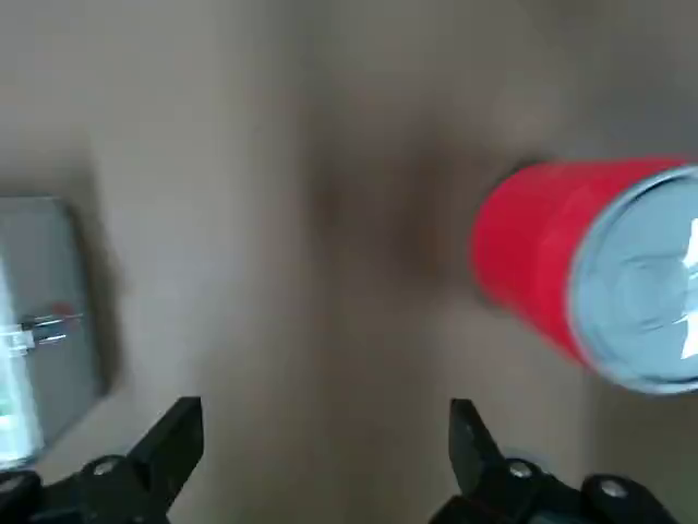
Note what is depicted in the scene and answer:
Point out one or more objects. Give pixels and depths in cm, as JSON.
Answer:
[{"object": "trash can", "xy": [585, 277], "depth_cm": 30.0}]

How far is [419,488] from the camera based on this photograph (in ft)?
1.862

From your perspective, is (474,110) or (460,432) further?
(474,110)

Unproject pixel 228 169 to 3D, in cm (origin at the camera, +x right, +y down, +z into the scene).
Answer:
(-13.9, -11.2, 48.1)

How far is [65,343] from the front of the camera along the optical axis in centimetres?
45.5

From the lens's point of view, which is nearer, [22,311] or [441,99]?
[22,311]

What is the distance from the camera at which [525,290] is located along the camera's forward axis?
0.366 m

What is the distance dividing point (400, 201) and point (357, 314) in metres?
0.146

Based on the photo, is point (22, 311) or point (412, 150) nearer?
point (22, 311)

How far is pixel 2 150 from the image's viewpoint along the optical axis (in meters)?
0.468

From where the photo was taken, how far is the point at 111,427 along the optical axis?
1.756 ft

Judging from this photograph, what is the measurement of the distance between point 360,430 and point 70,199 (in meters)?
0.447

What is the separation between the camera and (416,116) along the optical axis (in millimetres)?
474

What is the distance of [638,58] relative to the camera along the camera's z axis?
46.9 centimetres

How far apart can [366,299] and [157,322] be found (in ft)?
0.838

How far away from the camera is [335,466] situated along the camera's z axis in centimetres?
55.7

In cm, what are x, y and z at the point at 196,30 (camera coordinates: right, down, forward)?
(-16.6, -25.7, 45.2)

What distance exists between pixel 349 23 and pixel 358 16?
12 mm
